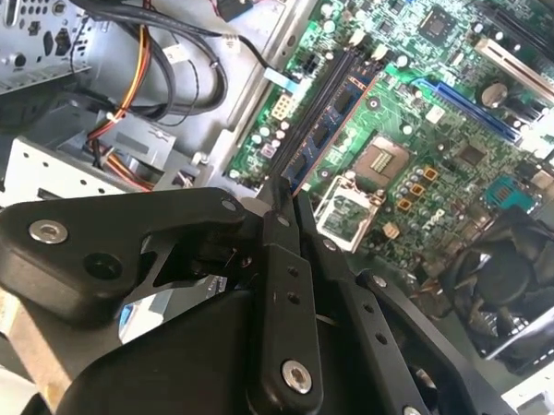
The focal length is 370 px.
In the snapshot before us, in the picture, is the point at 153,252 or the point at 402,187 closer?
the point at 153,252

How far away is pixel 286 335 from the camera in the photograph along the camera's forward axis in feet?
0.228

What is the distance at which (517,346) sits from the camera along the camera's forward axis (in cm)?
25.2

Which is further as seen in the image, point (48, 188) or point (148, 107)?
point (148, 107)

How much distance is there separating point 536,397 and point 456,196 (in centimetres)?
19.1

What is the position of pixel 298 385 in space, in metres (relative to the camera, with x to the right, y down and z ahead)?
(0.004, 0.030, 0.061)

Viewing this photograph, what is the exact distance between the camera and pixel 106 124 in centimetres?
27.6

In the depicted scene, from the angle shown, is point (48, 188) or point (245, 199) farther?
point (48, 188)

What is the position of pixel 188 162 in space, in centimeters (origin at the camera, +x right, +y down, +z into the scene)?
(-8.2, -4.2, 33.7)

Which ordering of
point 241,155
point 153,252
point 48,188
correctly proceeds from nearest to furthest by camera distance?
1. point 153,252
2. point 48,188
3. point 241,155

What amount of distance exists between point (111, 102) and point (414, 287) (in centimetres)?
33.1

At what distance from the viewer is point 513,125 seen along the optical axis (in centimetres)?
31.2

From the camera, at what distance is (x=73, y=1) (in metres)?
0.228

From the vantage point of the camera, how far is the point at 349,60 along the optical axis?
11.37 inches

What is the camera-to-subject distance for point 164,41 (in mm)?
297

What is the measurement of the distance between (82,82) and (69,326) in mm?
286

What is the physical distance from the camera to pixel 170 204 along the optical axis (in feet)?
0.317

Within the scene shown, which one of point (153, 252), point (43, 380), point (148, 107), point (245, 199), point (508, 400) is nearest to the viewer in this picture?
point (43, 380)

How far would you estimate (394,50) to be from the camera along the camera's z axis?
0.953ft

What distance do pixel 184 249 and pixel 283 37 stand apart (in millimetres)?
250

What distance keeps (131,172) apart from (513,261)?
32.6 centimetres

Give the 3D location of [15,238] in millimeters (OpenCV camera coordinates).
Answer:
(-46, 5, 63)
